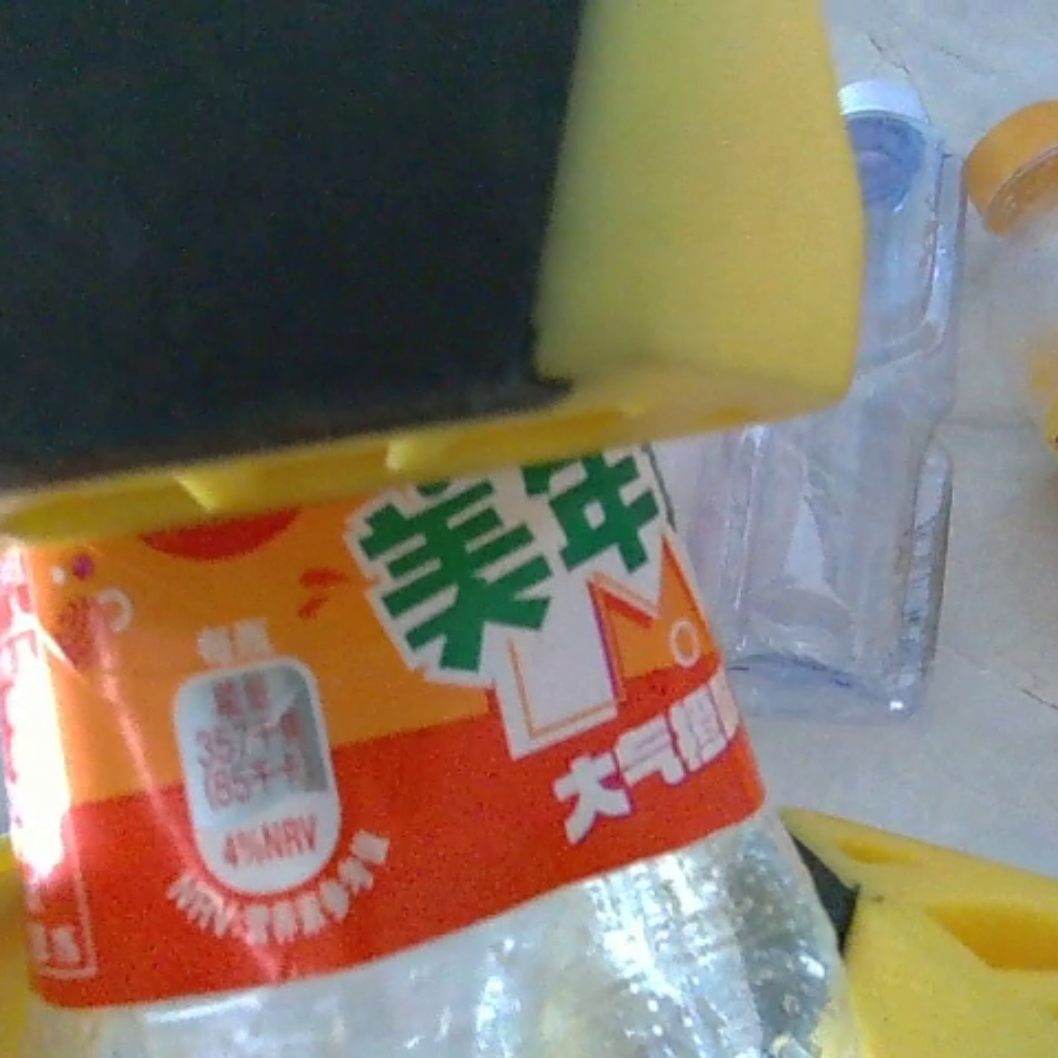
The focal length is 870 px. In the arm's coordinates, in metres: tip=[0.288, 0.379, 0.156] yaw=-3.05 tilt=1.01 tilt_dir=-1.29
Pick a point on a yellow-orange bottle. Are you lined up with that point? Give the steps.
Yellow-orange bottle: at (1050, 175)
Where the gripper would land if it went straight down: (428, 858)
Gap right in the picture ≈ 0.140 m
Gap up in the picture ≈ 0.169 m
Picture right, in the arm's axes = (cos(yaw), sin(yaw)) = (cos(-3.05), sin(-3.05)) = (-0.996, -0.091)
Picture up, in the arm's axes = (-sin(yaw), cos(yaw)) = (0.091, -0.996)
Move = gap right × picture right + gap up × picture up = 0.140 × (-0.996, -0.091) + 0.169 × (0.091, -0.996) = (-0.124, -0.181) m
Goal = tip + move = (0.288, 0.379) + (-0.124, -0.181) = (0.164, 0.198) m
Length of the move = √((-0.124)² + (-0.181)²) = 0.219 m
Lined up (within 0.02 m)? 0.219 ≥ 0.02, so no
